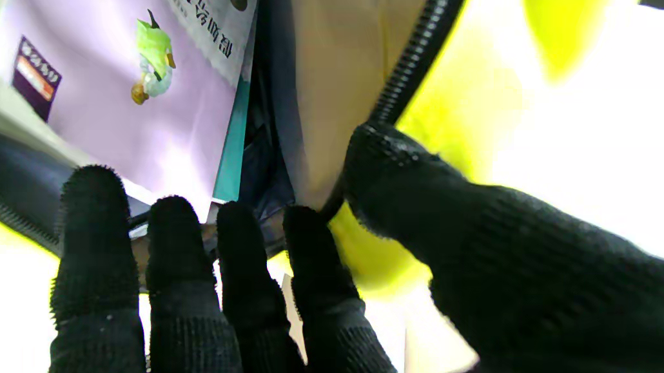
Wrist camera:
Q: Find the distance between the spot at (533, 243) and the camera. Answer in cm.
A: The camera is 6.1 cm from the spot at (533, 243).
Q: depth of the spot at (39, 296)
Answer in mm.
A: Approximately 168 mm.
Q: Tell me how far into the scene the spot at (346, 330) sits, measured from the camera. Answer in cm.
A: Around 10.9 cm.
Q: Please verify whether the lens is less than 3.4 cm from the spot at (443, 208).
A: No.
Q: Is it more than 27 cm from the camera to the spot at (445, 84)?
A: No.
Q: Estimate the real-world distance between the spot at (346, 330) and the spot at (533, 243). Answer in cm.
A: About 6.6 cm, straight-line.
